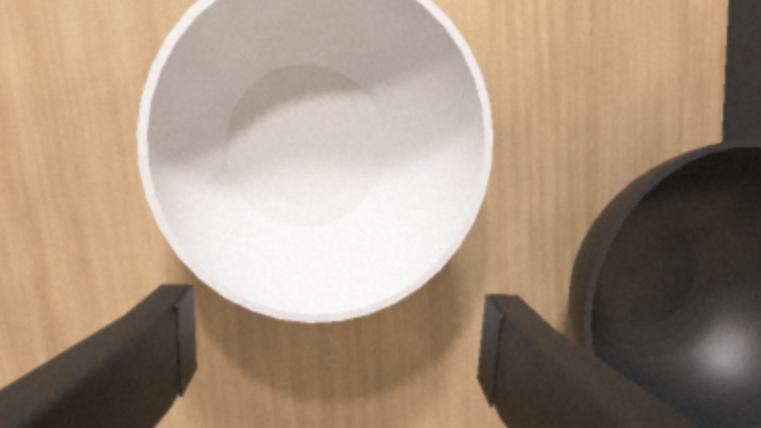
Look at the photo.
1. Which of the bowl at pixel (314,138) and the bowl at pixel (722,283) is closer to the fingertips?
the bowl at pixel (314,138)
2. Determine the axial distance between the fingertips and the spot at pixel (665,296).
0.137 m
